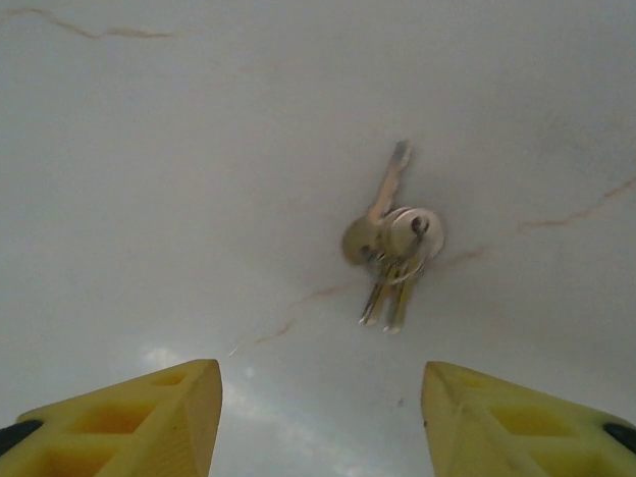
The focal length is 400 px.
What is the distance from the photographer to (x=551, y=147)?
11.1cm

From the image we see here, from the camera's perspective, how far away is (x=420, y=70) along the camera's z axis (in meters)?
0.117

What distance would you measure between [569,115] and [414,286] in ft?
0.210

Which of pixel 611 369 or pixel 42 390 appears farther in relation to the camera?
pixel 42 390

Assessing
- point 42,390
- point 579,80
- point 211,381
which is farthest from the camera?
point 42,390

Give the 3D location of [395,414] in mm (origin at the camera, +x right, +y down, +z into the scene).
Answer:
(25, 56, 126)

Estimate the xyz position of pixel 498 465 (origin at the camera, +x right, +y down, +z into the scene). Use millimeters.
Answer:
(26, 32, 57)

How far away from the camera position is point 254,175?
0.434ft

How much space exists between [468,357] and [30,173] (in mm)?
172

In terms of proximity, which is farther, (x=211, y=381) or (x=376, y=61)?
(x=376, y=61)

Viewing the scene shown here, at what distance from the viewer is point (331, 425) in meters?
0.132

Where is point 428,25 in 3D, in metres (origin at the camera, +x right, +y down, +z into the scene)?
(0.032, -0.062, 0.116)

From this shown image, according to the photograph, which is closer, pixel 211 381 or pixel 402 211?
pixel 211 381

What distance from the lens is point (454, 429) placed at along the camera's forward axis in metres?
0.074

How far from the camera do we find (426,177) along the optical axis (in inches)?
4.70

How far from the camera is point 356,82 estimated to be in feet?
0.400

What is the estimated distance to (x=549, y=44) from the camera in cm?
10.9

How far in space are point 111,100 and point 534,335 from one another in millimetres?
160

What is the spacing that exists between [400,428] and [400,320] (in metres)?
0.035

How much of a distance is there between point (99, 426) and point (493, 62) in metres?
0.129

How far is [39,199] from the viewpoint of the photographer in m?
0.154

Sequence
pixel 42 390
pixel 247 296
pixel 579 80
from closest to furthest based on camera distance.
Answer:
1. pixel 579 80
2. pixel 247 296
3. pixel 42 390

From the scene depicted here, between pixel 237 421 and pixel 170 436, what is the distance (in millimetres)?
81
